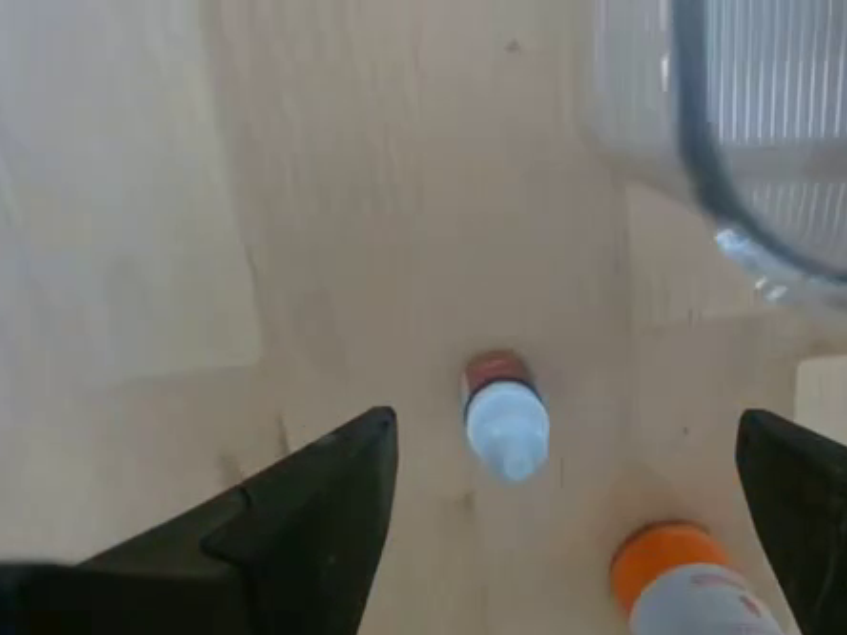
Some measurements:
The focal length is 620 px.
the small white-capped bottle at x=504, y=420 separation from fingertips ... 2.5cm
finger alignment to the orange-topped bottle at x=695, y=586 ... right: 3.3cm and down: 5.4cm
TCP advance needed to reach the orange-topped bottle at x=695, y=586 ... 2.6cm
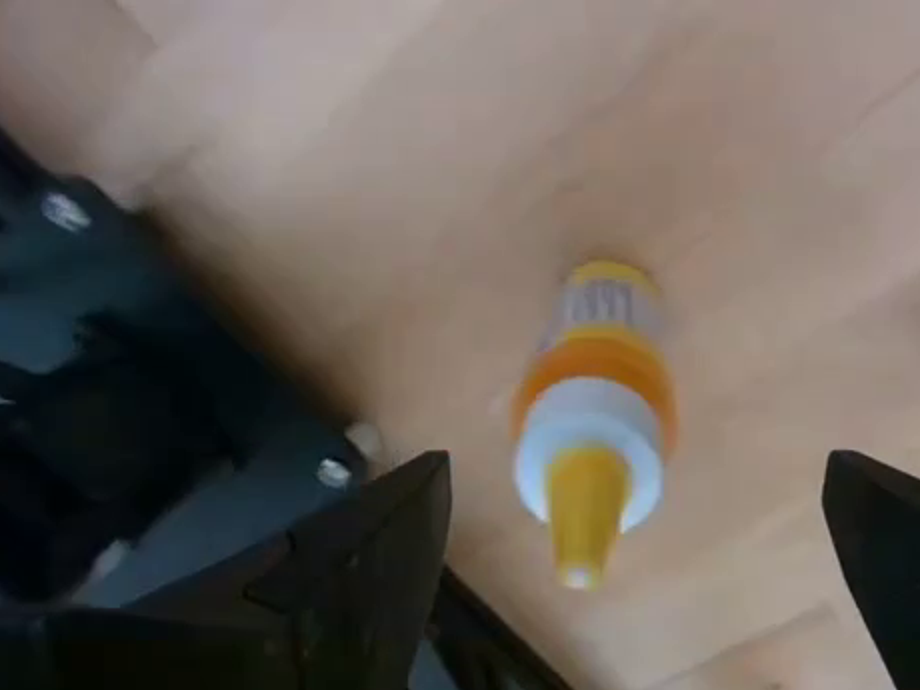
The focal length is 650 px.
the standing orange-topped food coloring bottle at x=593, y=423 separation from fingertips ... 1.1cm
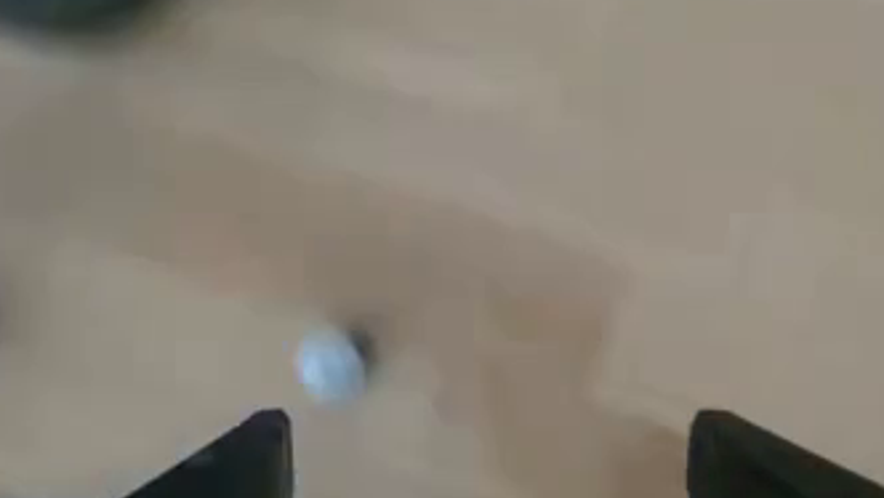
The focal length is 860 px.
the tiny pale bottle at x=331, y=366 separation from fingertips ... 15.4cm
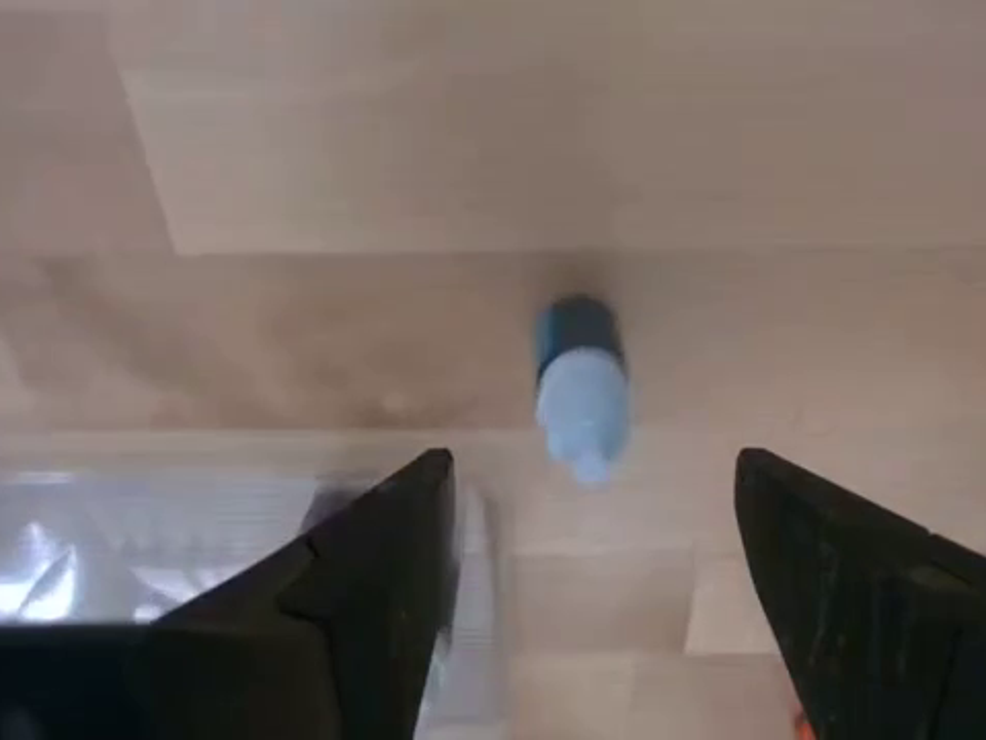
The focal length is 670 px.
the tiny blue-topped bottle at x=578, y=387 separation from fingertips ... 2.5cm
